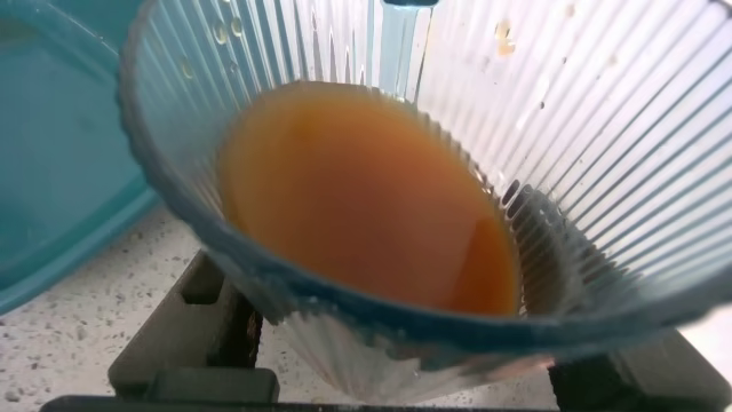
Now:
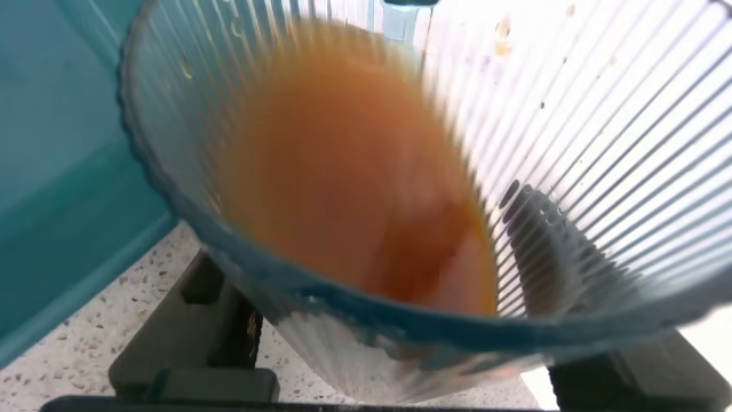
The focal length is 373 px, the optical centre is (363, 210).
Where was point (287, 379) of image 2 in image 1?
hidden
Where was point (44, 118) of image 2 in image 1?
[114, 151]
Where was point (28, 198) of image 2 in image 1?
[110, 204]
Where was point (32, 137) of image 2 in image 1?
[109, 164]
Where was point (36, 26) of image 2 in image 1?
[103, 93]
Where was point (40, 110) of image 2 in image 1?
[112, 146]
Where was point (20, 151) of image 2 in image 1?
[102, 175]
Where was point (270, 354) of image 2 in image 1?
hidden
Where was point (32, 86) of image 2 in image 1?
[105, 131]
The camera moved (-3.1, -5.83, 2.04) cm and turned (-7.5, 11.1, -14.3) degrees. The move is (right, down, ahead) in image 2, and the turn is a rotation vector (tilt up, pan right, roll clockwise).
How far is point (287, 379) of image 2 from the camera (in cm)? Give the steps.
Match in image 1: hidden, so can't triangulate
Depth by eye ≈ 21.2 cm
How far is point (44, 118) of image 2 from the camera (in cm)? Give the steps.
Match in image 1: (114, 151)
Lens distortion: small
Corrected for the turn = (114, 151) rotated by (7.5, -11.1, 14.3) degrees = (13, 1)
Parallax in y = 1 − 118 = -117 px
Pixels from centre = 1 − 210 = -209 px
Depth = (focal length × move down − pixels from centre × move ahead) ÷ parallax = (373 × (-5.83) − (-209) × 2.04) ÷ (-117) = (-2174.59 − (-426.36)) ÷ (-117) = -1748.23 ÷ (-117) = 14.9 cm
